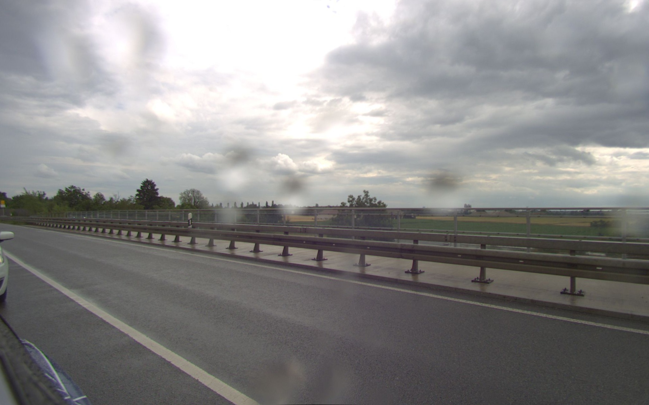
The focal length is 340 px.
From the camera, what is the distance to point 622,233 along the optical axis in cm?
723

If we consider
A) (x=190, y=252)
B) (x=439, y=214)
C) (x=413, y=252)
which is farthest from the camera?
(x=190, y=252)

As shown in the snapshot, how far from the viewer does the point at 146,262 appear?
376 inches

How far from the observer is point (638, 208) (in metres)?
7.06

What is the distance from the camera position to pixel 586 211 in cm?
772

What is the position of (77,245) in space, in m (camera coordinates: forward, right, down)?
(14.32, -10.29, 1.84)

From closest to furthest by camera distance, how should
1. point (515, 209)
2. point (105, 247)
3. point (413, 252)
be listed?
point (413, 252) < point (515, 209) < point (105, 247)

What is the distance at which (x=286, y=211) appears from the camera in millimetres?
14459

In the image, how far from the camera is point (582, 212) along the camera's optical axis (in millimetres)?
7708

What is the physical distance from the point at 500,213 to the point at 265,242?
6492 millimetres

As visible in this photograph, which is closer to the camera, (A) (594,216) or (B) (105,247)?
(A) (594,216)

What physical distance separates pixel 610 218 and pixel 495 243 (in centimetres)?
355

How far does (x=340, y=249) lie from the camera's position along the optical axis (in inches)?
311

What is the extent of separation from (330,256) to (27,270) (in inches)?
300

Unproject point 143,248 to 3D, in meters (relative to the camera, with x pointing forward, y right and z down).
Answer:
(12.69, -6.64, 1.74)

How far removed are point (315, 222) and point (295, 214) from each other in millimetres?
1111

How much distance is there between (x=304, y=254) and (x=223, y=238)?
2976mm

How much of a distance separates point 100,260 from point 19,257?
10.8 ft

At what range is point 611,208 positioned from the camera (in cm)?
744

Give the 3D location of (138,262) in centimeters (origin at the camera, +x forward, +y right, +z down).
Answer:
(941, -505, 166)

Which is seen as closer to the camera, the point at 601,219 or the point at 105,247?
the point at 601,219

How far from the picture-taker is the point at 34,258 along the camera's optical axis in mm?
10600

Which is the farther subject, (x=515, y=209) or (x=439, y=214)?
(x=439, y=214)
